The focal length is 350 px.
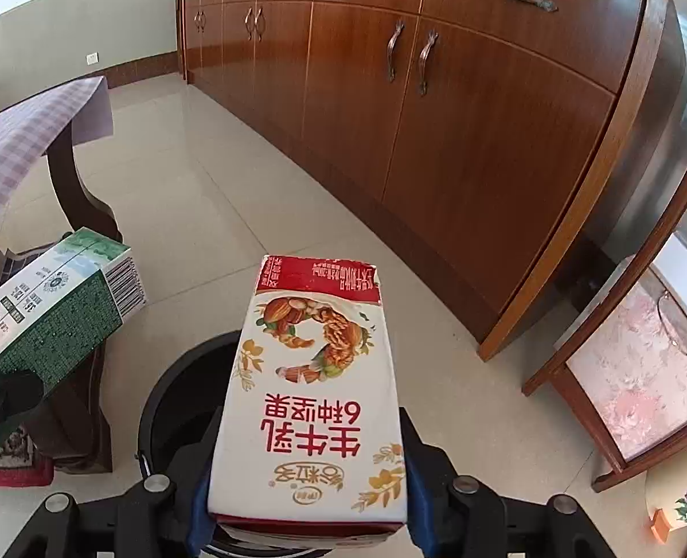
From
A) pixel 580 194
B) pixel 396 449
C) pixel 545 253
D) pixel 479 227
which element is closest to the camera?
pixel 396 449

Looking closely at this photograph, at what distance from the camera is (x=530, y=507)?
0.065 m

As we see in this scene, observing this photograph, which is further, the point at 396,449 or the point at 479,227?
the point at 479,227

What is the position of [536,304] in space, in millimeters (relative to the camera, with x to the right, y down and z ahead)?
(377, 39, 612)

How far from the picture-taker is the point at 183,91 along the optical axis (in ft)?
5.836

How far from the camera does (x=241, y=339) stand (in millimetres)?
111

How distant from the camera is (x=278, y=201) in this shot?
0.972 m

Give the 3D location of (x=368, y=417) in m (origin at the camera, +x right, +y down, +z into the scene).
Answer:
(0.008, 0.039, 0.094)

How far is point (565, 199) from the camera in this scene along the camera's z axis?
44.8 centimetres

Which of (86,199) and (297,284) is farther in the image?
(86,199)

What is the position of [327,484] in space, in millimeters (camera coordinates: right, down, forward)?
(-3, 50, 76)

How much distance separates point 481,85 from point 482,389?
0.559 meters

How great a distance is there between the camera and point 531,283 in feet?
1.781

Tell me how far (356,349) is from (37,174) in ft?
5.593

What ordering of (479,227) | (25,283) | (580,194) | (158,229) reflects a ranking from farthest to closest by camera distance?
(158,229), (479,227), (580,194), (25,283)

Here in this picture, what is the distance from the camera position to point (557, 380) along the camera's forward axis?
0.562m

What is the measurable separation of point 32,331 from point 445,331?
2.360 ft

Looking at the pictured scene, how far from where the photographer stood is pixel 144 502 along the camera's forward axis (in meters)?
0.057

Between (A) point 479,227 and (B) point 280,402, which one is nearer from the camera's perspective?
(B) point 280,402

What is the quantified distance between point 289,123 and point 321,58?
0.296 metres

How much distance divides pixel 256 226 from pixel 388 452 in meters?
0.849

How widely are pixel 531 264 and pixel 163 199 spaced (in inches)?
37.78

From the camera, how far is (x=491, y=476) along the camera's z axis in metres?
0.512
